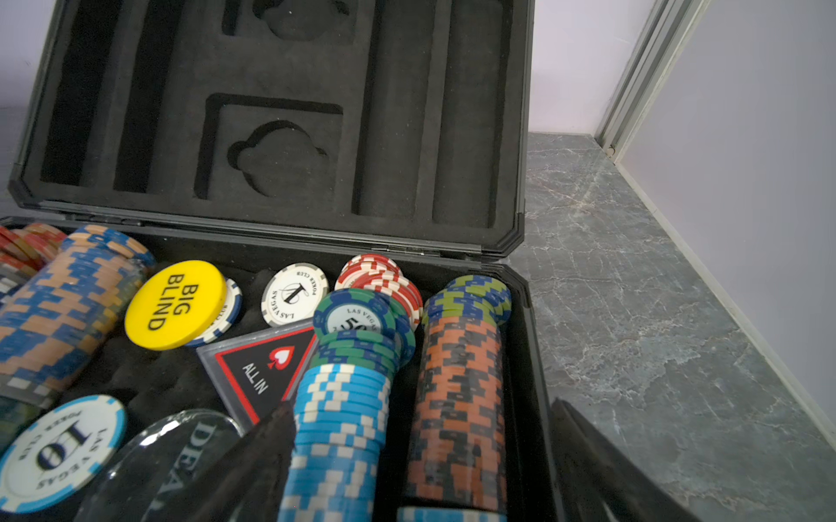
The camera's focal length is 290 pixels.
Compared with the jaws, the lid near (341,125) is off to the left.
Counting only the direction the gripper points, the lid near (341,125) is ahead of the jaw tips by 14.6 cm.
